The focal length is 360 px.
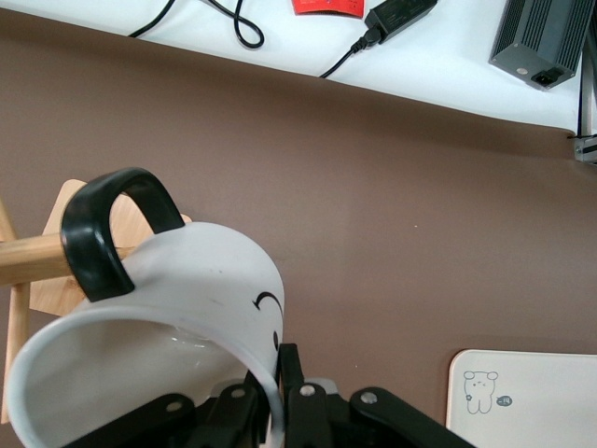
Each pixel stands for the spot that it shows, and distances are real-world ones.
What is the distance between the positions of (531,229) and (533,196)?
5.4cm

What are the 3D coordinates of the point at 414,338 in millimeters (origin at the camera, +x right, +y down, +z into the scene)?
(166, 162, 529)

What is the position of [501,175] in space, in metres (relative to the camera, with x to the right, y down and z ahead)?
(0.323, -0.086, 0.580)

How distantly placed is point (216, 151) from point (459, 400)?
50.4 cm

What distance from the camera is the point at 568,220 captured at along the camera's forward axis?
0.602 metres

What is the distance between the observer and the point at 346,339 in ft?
1.664

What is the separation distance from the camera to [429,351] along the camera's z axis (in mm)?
533

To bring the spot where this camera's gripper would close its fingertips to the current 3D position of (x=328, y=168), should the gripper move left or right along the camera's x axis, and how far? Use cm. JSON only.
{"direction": "right", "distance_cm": 5.0}

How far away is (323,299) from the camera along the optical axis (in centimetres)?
50.4

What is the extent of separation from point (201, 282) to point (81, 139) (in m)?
0.429

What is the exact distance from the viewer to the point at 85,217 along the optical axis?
10.5cm

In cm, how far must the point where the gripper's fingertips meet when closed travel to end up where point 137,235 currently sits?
34.9

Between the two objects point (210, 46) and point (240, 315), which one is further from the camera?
point (210, 46)

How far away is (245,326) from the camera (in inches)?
4.79

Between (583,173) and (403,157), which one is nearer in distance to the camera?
(403,157)

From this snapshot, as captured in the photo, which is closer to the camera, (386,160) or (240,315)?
(240,315)

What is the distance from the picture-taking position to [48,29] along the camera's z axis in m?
0.454

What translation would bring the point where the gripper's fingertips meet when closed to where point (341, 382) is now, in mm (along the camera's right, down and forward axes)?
(67, 152, 338)

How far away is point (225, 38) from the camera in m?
0.509

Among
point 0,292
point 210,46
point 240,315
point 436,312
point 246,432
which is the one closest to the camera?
point 246,432

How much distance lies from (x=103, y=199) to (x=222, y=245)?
0.055m

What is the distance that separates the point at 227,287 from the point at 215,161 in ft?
1.257

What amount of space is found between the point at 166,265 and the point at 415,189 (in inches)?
18.79

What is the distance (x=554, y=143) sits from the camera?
606mm

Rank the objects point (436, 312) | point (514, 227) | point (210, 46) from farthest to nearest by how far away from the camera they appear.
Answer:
point (514, 227)
point (436, 312)
point (210, 46)

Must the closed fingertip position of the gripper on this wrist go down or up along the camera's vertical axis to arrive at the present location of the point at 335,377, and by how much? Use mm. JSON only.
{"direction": "down", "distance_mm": 145}

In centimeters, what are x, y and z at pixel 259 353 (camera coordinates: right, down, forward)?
(-1.4, 4.2, 12.2)
